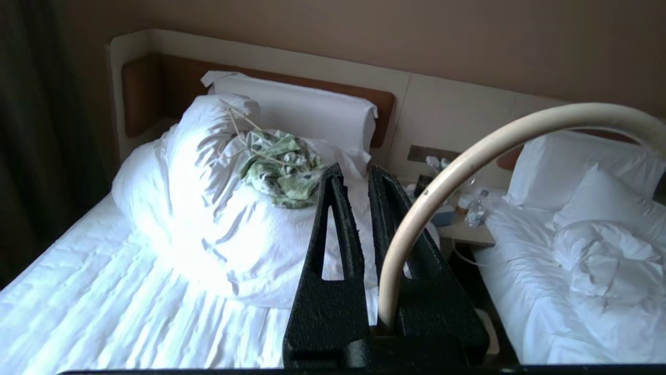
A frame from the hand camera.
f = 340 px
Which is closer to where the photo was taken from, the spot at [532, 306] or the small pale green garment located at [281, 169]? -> small pale green garment located at [281, 169]
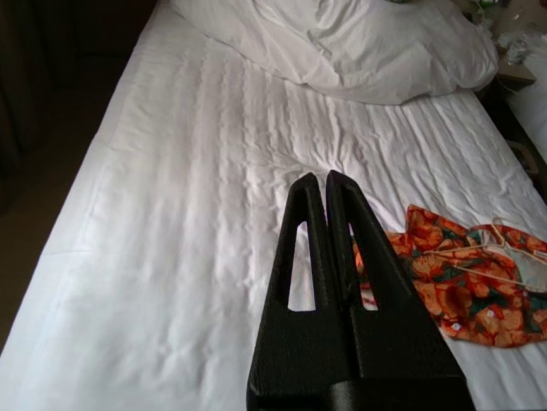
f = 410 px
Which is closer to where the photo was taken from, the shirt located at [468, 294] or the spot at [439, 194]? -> shirt located at [468, 294]
